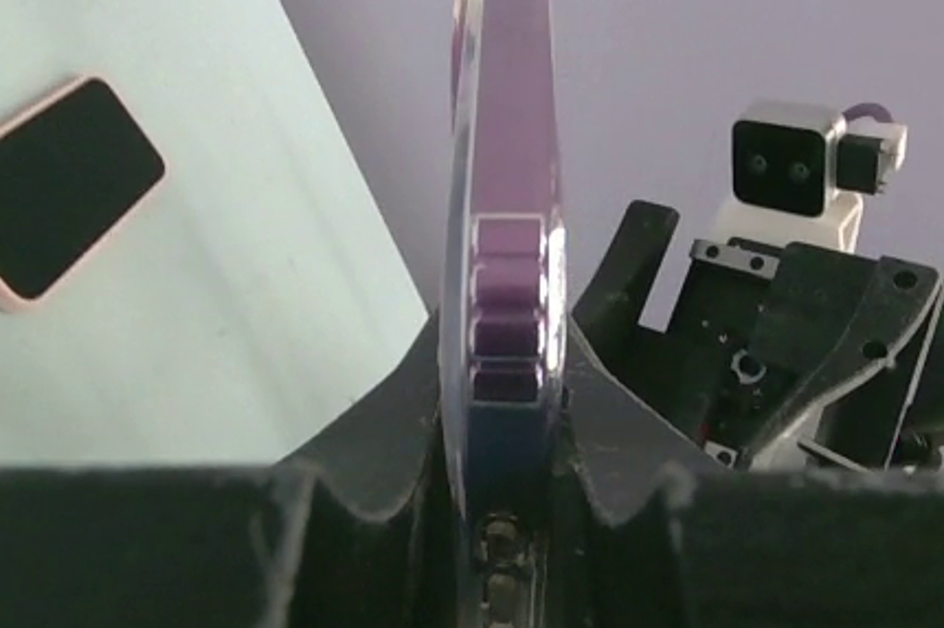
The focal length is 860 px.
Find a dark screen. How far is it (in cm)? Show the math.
Location: (40, 187)
Edge pixels: (11, 132), (98, 237)
Apparent span = sqrt((98 - 11)^2 + (237 - 132)^2) = 136 px
Real span: about 6.6 cm
Distance from the camera = focal length * real span / apparent span = 860 * 6.6 / 136 = 41.7 cm
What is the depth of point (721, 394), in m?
0.343
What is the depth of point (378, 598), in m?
0.053
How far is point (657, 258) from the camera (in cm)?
37.2
